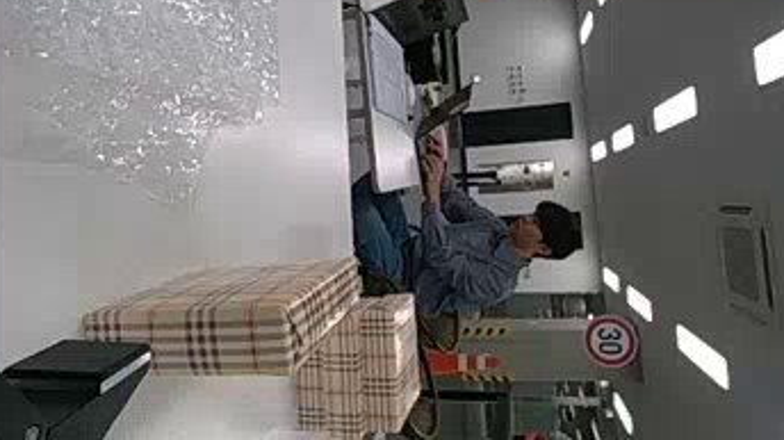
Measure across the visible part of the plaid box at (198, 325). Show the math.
Physical span ≈ 12.2 cm
Opposite edges: (85, 333), (342, 315)
Span in pixels = √((342 − 85)² + (333 − 315)²) = 258 px
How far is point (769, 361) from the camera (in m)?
3.337
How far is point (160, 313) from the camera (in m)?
0.223
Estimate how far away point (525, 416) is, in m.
7.437
